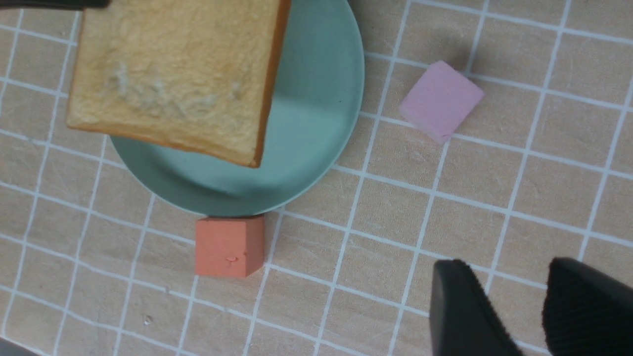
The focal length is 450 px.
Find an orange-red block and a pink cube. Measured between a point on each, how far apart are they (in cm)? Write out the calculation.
Orange-red block: at (229, 238), depth ≈ 28.5 cm
Pink cube: at (442, 98), depth ≈ 26.1 cm
Difference across the image ≈ 15.4 cm
Depth difference = 28.5 - 26.1 = 2.4 cm
Distance = √(difference across the image² + depth difference²) = √(15.4² + 2.4²) = 15.6 cm
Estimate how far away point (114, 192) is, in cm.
33.6
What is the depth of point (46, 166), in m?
0.346
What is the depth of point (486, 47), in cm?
28.8
